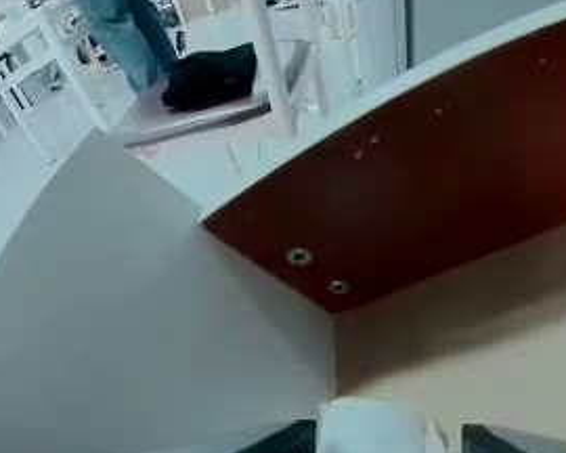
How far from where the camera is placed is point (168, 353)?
4.35 inches

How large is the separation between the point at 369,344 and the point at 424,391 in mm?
42

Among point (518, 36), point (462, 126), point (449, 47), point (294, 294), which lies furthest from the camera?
point (449, 47)

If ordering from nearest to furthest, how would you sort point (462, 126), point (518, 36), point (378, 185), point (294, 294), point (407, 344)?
point (518, 36), point (462, 126), point (378, 185), point (407, 344), point (294, 294)

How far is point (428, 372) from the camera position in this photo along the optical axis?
128mm

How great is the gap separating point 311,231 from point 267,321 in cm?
4.8

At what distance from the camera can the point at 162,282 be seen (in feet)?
0.399

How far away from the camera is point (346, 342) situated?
6.73 inches

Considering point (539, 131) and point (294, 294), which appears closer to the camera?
point (539, 131)

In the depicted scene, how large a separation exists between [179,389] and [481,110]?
14.1cm

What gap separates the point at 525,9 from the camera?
339 mm

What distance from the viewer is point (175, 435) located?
0.104 meters

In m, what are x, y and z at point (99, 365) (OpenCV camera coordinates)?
(-0.059, 0.040, 0.093)

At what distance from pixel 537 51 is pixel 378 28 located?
1.354ft

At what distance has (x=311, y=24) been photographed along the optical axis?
669mm

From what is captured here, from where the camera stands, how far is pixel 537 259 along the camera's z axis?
11.6 cm

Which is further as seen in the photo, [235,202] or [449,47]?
[449,47]

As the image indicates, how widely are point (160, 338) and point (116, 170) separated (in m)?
0.065

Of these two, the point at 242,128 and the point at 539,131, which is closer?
the point at 539,131

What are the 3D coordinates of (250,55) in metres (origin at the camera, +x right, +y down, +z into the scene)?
(-0.074, -0.322, 0.600)

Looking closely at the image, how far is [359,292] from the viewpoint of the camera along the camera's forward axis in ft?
0.553

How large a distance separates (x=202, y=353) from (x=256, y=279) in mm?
46

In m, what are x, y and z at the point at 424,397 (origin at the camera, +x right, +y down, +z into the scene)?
(0.061, 0.079, 0.122)
